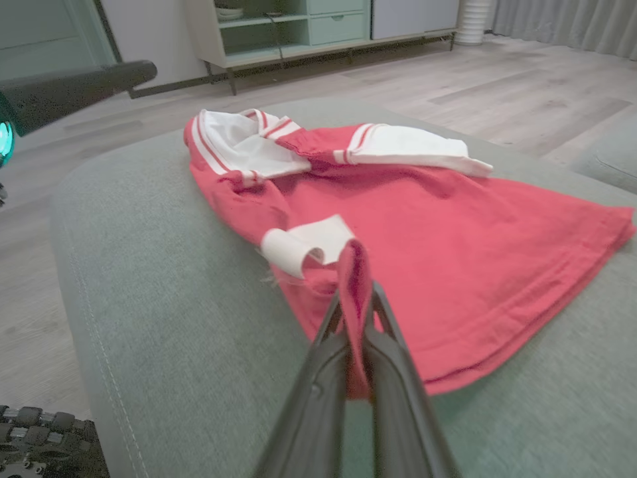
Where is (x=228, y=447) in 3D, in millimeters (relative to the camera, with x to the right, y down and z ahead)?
(-46, 106, 163)

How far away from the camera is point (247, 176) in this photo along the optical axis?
11.48 inches

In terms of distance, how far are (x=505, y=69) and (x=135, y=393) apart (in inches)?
108.65

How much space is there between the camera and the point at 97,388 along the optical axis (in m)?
0.21

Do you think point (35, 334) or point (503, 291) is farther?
point (35, 334)

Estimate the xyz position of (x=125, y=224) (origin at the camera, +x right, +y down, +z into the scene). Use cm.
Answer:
(-18.4, -1.3, 33.6)

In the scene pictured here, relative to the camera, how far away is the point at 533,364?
0.519ft

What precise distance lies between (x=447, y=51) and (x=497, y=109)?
4.685 ft

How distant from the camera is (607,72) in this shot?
6.912 ft

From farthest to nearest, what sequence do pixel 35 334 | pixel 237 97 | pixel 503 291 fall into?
pixel 237 97 → pixel 35 334 → pixel 503 291

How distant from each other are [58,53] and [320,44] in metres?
1.38

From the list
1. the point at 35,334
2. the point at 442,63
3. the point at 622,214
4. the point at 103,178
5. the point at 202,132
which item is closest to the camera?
the point at 622,214

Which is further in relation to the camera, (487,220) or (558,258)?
(487,220)

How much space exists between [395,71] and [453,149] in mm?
2231

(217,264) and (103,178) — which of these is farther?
(103,178)

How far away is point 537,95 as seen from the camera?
1.72 meters

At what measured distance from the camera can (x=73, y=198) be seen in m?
0.41

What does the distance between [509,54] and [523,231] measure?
3123 millimetres

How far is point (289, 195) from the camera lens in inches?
11.57

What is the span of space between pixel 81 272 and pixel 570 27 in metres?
4.01

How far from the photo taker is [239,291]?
9.40 inches

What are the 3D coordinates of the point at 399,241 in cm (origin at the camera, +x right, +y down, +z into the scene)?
(5.6, 0.2, 22.0)

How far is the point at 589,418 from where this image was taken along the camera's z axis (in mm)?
133
